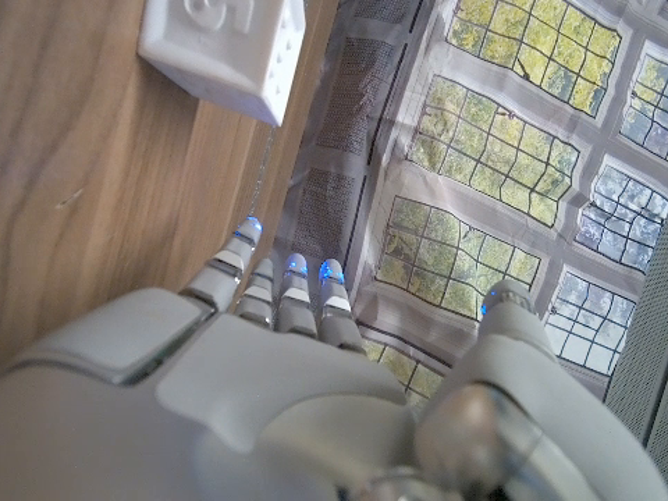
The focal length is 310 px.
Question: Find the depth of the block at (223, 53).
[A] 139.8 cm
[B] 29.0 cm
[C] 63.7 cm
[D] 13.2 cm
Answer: [D]

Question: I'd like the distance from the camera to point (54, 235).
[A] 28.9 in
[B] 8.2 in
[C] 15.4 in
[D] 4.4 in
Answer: [D]

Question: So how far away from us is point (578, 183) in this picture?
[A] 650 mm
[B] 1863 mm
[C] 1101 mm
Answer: [A]

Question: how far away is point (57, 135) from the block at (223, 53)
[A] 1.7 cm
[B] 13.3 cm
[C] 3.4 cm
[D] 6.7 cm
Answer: [D]

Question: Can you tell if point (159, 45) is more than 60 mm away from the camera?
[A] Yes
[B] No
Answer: [A]

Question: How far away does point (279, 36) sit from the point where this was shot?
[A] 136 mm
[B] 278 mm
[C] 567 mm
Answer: [A]

